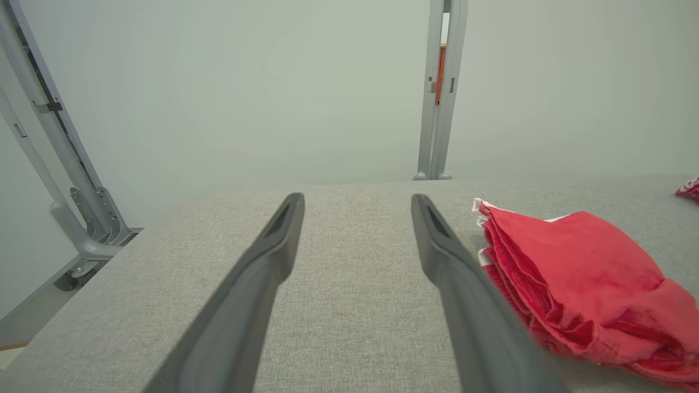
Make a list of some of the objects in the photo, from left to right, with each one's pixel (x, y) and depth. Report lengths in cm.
- white partition board: [171, 103]; 69.3 cm
- red folded cloth: [582, 288]; 19.0 cm
- white partition board: [593, 87]; 65.0 cm

